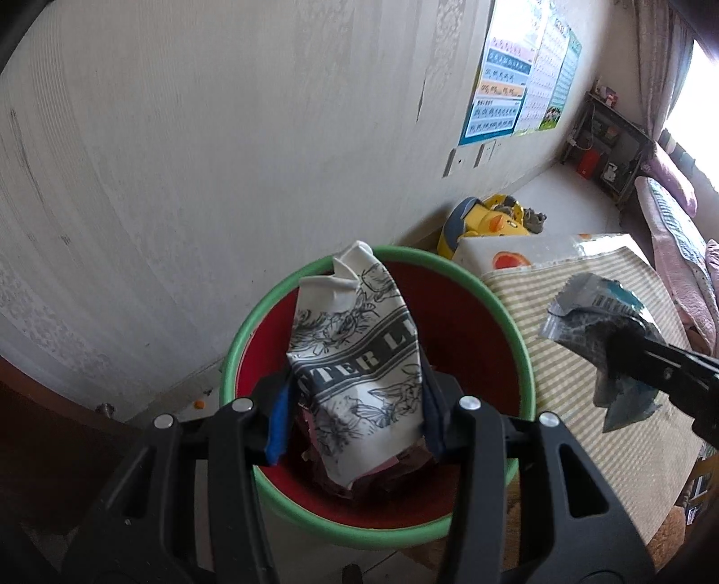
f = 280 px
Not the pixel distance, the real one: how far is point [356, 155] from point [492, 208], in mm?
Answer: 592 millimeters
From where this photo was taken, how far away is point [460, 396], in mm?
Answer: 79 millimeters
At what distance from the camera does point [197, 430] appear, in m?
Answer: 0.066 meters
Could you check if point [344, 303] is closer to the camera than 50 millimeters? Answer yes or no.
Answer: no
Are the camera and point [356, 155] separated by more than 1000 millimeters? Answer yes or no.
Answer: no
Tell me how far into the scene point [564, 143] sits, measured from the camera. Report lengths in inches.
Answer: 61.5 inches
